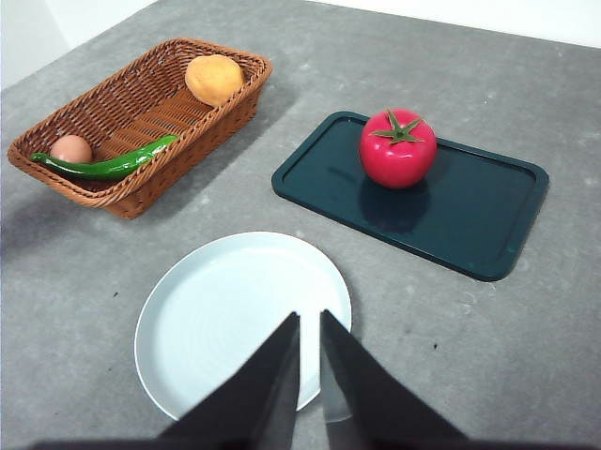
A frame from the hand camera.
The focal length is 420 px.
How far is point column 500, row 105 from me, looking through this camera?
54cm
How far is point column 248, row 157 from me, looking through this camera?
53cm
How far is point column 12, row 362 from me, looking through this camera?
38cm
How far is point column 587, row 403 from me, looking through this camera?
31cm
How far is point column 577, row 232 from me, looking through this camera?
41cm
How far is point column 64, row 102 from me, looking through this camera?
65cm
